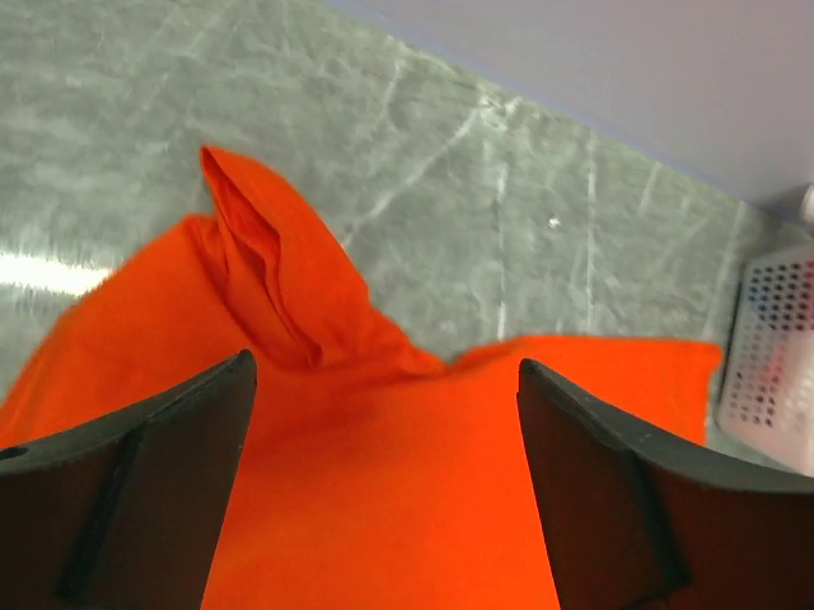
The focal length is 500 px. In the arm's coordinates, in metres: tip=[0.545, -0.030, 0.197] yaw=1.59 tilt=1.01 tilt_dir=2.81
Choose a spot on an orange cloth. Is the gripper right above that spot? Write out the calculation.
Orange cloth: pixel (383, 494)
Where the gripper would land: (263, 345)
Offset right in the picture ≈ 0.086 m
Offset up in the picture ≈ -0.103 m
Picture right, in the arm's axes = (cos(yaw), sin(yaw)) = (cos(1.59), sin(1.59)) = (-0.019, 1.000)
Picture up, in the arm's axes = (-sin(yaw), cos(yaw)) = (-1.000, -0.019)
Move = offset right · picture right + offset up · picture up = 0.086 · (-0.019, 1.000) + (-0.103) · (-1.000, -0.019) = (0.101, 0.088) m
New position = tip + move = (0.545, -0.030) + (0.101, 0.088) = (0.646, 0.058) m
Length of the move = √(0.101² + 0.088²) = 0.134 m
Lined up (within 0.02 m)? 0.134 ≥ 0.02, so no
